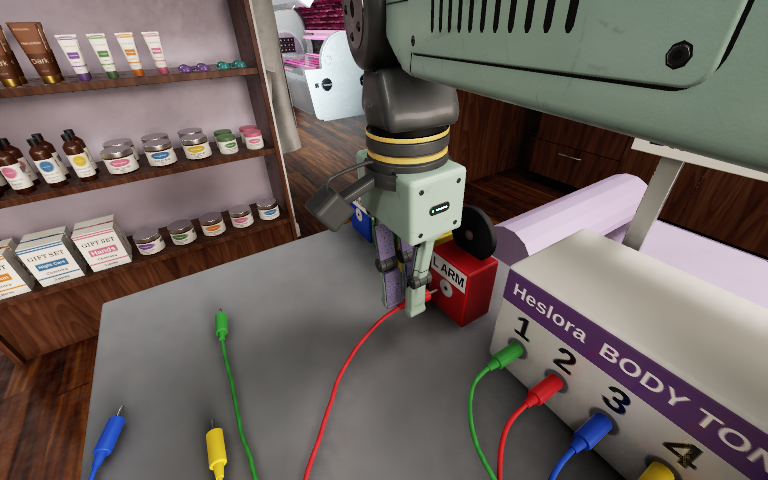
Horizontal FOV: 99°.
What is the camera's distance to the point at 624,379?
0.737 feet

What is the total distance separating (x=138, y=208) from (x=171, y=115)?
46.0 centimetres

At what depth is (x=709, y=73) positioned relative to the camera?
0.053 m

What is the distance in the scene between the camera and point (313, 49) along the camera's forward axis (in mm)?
5987

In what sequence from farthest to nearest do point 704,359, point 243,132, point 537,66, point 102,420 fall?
1. point 243,132
2. point 102,420
3. point 704,359
4. point 537,66

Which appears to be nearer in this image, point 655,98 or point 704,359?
point 655,98

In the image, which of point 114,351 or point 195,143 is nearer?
point 114,351

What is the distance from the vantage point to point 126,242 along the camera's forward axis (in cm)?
141.2

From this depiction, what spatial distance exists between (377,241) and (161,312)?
30.5cm

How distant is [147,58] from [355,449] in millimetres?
1642

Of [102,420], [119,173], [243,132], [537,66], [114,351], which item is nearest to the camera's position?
[537,66]

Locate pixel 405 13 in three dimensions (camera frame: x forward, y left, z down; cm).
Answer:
(15.1, -1.0, -10.5)

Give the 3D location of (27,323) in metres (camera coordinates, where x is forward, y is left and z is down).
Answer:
(1.282, 1.395, 0.327)

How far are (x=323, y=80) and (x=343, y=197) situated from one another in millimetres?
4511

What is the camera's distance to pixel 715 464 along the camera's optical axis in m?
0.192

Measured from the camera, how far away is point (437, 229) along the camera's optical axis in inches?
10.05

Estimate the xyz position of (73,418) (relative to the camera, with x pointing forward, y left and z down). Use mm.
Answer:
(1135, 1076, 619)

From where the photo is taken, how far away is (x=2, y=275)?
1176 millimetres

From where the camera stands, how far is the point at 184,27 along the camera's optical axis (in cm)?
131.8

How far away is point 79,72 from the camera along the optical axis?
3.439 feet

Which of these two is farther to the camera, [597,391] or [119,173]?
[119,173]

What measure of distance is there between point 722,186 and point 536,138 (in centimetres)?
121.4

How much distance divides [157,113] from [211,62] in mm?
318
